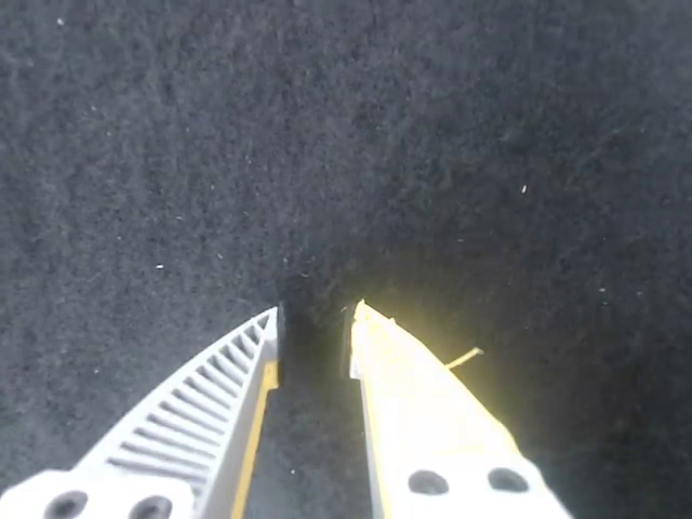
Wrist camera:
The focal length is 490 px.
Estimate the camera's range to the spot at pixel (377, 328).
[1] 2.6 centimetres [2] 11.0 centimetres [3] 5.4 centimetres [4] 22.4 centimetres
2
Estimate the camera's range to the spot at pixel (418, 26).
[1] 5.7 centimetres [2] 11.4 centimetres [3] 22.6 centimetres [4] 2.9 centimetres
2
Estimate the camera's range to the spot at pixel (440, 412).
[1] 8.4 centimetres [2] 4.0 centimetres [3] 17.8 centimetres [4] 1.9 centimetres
1
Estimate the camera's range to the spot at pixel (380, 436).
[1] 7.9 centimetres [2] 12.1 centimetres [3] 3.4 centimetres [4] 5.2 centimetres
1
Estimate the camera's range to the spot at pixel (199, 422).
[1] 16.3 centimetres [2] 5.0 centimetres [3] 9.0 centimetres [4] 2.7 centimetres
3
